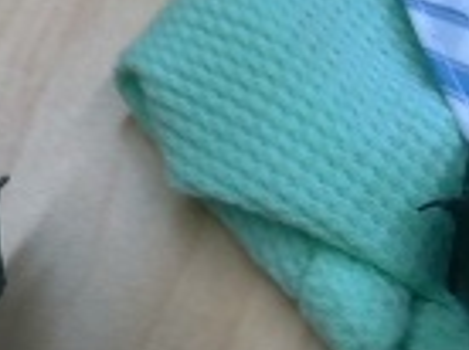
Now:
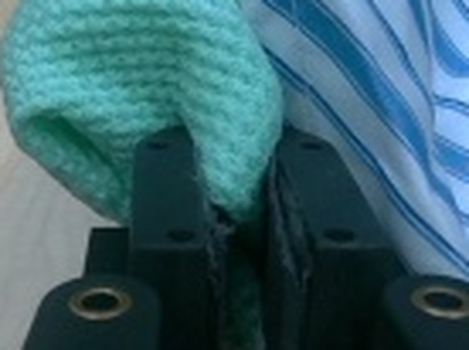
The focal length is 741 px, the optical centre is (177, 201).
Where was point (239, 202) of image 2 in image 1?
moved
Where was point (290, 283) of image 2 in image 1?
on the gripper
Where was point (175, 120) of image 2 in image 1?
moved
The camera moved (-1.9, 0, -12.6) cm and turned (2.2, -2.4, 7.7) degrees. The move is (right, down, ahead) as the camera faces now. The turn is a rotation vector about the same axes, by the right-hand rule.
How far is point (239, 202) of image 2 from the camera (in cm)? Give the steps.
In image 1: it moved, so can't triangulate
Depth by eye ≈ 9.6 cm
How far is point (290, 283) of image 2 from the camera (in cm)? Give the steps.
In image 1: it moves with the camera, so can't triangulate
Depth by eye ≈ 8.4 cm
